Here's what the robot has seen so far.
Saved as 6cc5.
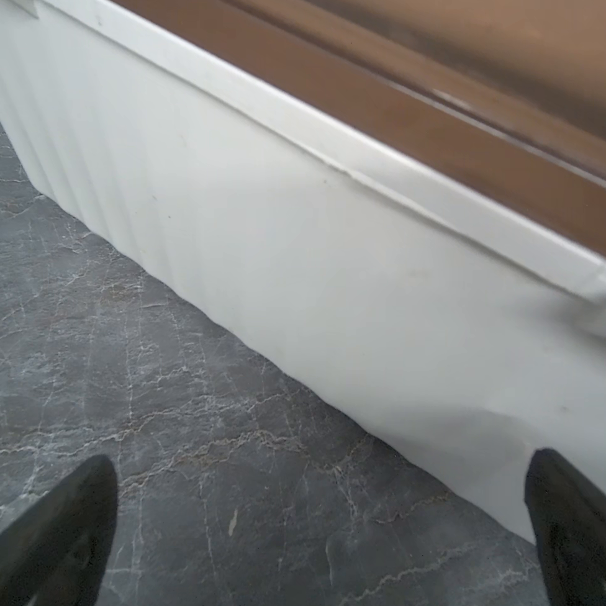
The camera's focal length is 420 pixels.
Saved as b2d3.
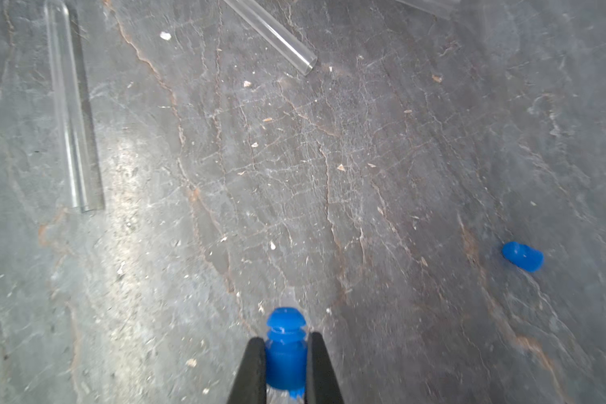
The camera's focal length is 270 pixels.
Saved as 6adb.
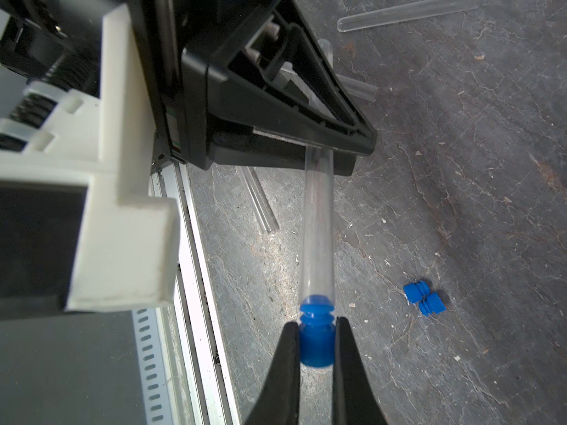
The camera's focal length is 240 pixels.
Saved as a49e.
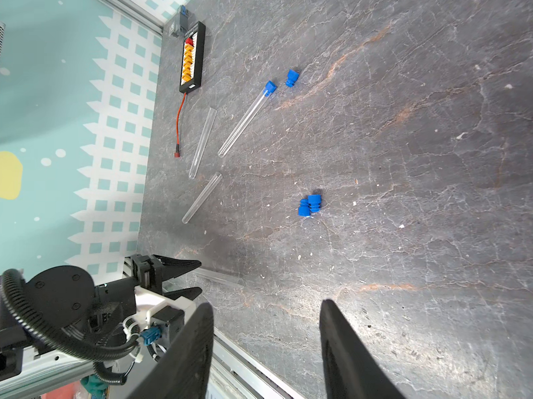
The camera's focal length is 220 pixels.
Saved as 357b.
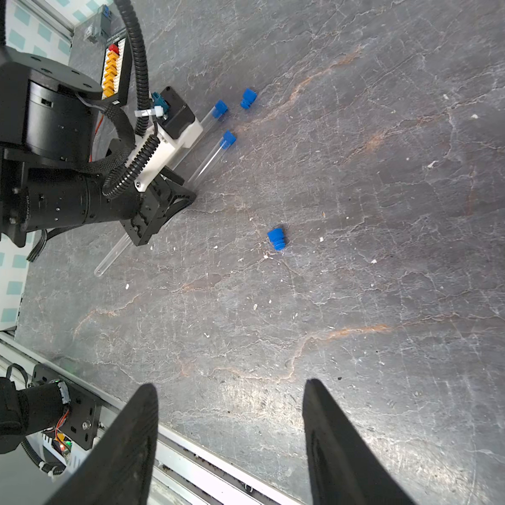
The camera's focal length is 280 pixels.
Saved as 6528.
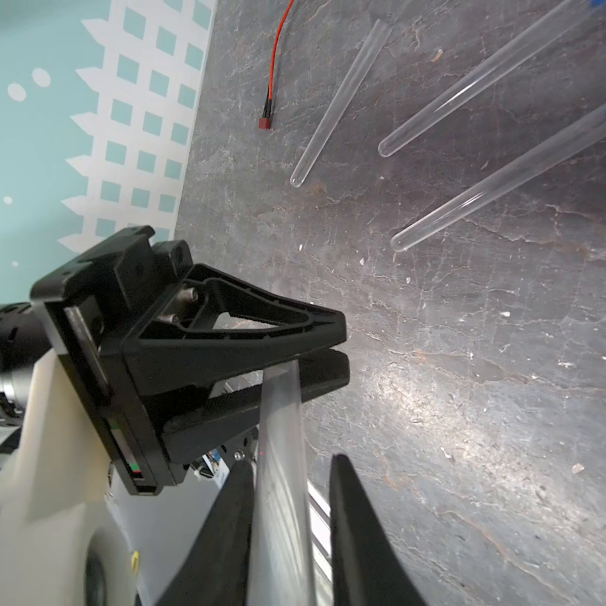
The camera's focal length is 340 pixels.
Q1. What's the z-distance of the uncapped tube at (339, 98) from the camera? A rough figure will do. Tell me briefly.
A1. About 331 millimetres from the camera.

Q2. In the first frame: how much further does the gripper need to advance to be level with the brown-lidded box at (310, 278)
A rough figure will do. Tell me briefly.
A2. Looks like 45 millimetres.

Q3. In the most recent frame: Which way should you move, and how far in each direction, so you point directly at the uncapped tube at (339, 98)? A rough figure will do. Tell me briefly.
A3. Go 48 millimetres right and 99 millimetres up.

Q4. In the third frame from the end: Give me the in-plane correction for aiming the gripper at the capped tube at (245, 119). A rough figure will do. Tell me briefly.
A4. 36 millimetres left and 18 millimetres up, roughly.

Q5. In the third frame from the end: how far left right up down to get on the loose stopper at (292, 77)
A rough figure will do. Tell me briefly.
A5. It needs 40 millimetres right and 83 millimetres up.

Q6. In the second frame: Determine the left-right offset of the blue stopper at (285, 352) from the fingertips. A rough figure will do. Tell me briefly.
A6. Should be 2 millimetres right.

